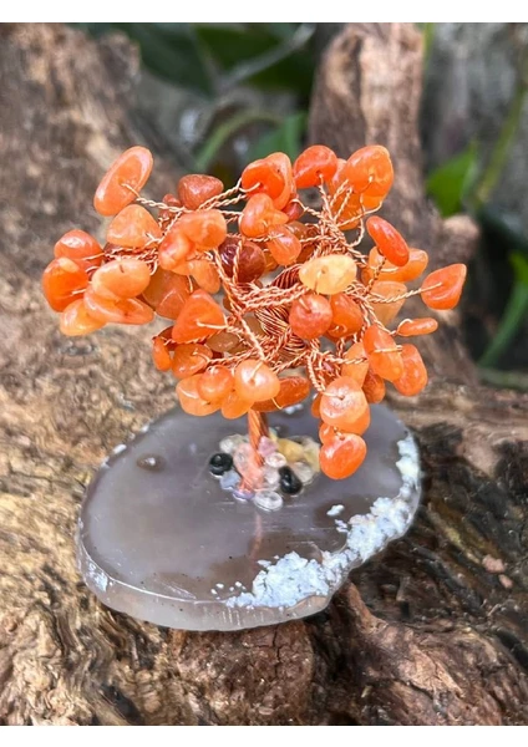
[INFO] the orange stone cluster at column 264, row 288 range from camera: 0.207 m
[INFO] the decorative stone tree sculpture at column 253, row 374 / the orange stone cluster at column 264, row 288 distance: 0.017 m
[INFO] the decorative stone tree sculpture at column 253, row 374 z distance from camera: 0.200 m
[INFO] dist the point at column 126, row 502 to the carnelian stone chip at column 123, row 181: 0.065 m
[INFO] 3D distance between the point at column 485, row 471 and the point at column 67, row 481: 0.087 m
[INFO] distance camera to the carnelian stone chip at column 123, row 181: 0.203 m
